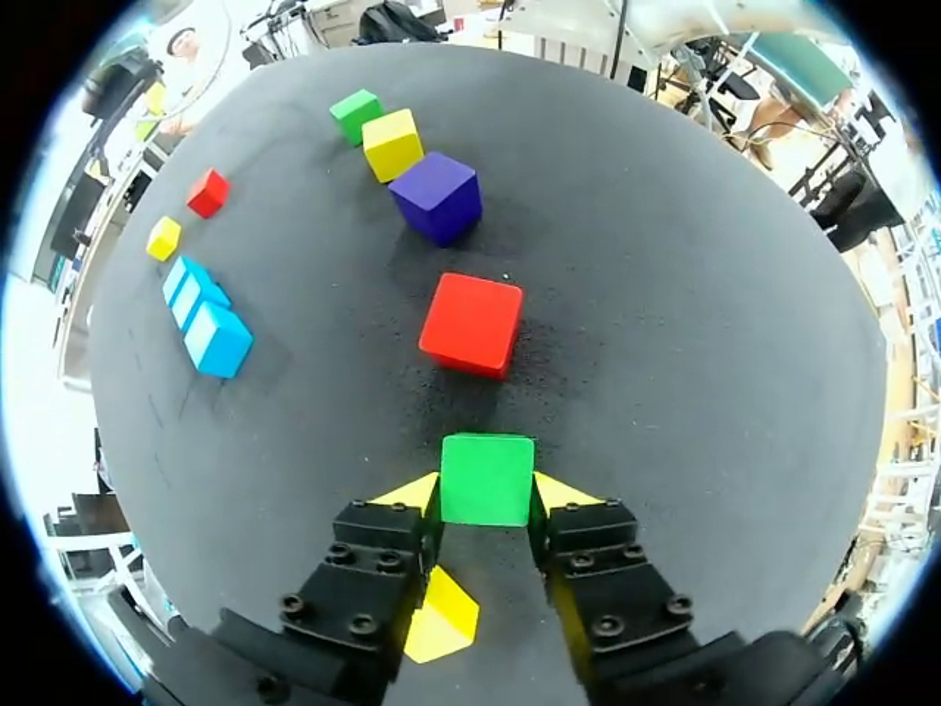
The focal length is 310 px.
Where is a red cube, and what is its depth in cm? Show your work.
Pixel: (472, 324)
Endpoints: (428, 313), (515, 335)
Size in the image = √((515 - 428)² + (335 - 313)²) = 90 px
Actual size ≈ 3.1 cm
Distance = focal length · actual size / size in the image = 310 · 3.1 / 90 = 10.7 cm
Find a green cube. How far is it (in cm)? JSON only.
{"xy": [485, 466], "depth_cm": 9.6}
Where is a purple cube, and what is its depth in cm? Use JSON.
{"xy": [435, 194], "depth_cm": 11.7}
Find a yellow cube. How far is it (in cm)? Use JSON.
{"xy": [393, 150], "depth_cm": 13.6}
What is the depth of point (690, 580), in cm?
10.1
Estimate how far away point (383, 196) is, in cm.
15.6
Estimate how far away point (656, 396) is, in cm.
12.3
